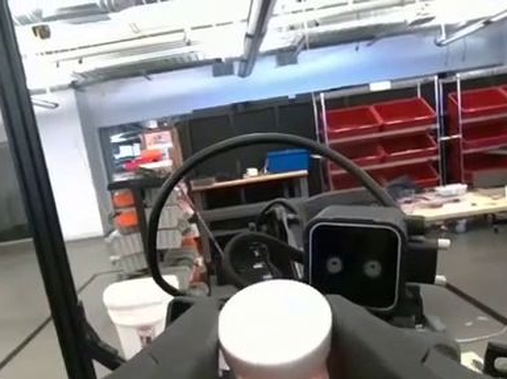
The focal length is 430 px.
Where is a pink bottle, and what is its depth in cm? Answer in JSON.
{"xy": [275, 317], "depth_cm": 9.7}
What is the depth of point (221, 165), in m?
4.539
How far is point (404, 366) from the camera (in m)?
0.067
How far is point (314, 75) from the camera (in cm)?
533.0
